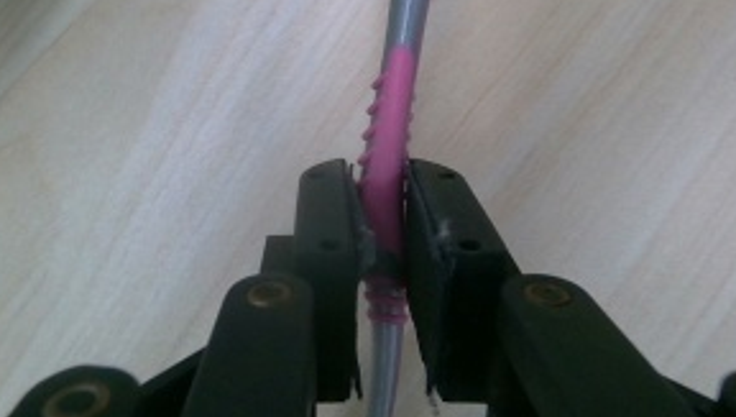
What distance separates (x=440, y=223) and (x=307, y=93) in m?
0.069

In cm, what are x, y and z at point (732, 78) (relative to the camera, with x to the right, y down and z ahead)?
(9.5, -3.5, 15.1)

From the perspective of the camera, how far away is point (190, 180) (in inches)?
5.45

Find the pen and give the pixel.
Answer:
(394, 121)

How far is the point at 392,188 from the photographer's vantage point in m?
0.105

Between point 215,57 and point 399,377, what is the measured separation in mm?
92

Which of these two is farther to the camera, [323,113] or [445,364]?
[323,113]

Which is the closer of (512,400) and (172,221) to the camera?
(512,400)

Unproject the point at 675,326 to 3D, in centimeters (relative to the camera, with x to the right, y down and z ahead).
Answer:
(8.1, 3.1, 15.4)

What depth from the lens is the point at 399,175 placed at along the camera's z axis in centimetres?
10.6

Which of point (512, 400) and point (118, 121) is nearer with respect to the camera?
point (512, 400)

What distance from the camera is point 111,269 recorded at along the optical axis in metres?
0.138

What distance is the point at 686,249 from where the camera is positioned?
0.502 ft

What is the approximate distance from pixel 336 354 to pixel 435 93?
8.4cm

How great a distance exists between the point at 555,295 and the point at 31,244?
12.6 centimetres

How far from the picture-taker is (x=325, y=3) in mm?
139

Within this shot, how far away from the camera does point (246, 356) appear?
6.1 centimetres

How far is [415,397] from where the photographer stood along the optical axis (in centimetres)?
14.3
